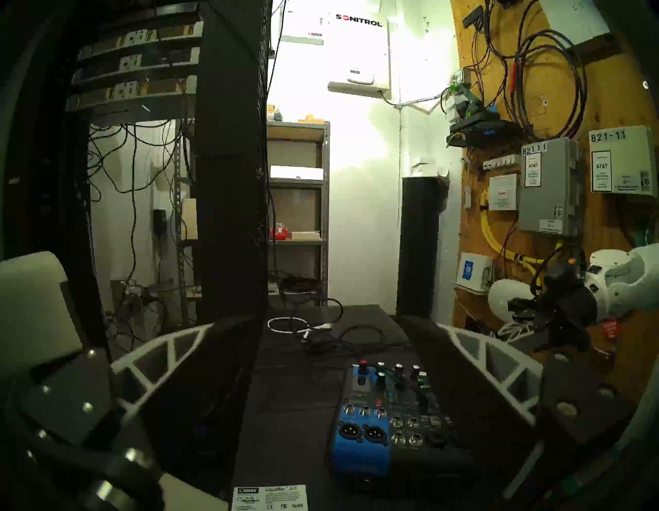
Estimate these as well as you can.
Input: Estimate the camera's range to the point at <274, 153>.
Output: 176.5 cm
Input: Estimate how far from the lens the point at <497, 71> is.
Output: 112.1 cm
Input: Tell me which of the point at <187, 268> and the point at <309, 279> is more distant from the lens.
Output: the point at <309, 279>
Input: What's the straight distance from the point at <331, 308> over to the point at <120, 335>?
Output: 110.2 cm
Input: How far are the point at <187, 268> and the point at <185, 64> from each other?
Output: 127.1 cm
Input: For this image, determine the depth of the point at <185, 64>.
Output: 57.7 cm
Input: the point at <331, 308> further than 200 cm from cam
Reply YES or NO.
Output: NO
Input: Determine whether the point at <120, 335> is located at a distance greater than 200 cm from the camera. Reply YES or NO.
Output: NO
